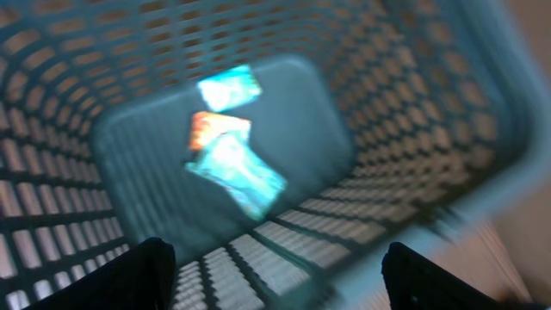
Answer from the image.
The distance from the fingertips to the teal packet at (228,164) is 28.7 centimetres.
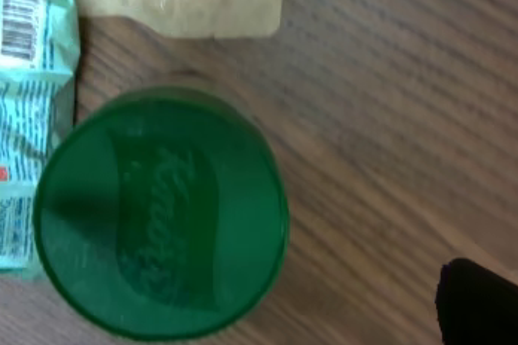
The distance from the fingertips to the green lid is 3.1 centimetres.
